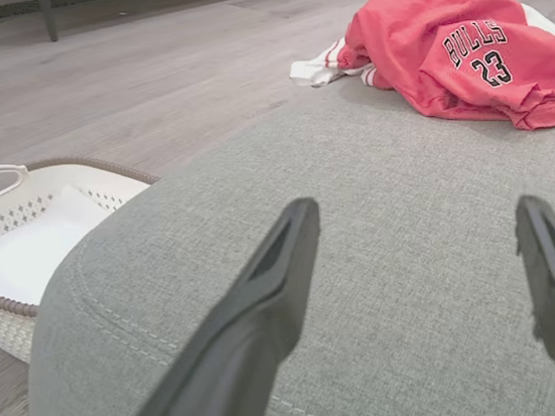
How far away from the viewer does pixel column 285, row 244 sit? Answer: 3.7 inches
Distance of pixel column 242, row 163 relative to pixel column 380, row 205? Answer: 4.3 inches
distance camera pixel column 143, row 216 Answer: 12.6 inches
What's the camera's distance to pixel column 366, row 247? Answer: 10.3 inches
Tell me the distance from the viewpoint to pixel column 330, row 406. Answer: 8.2 inches
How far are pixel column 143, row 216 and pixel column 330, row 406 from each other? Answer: 6.6 inches
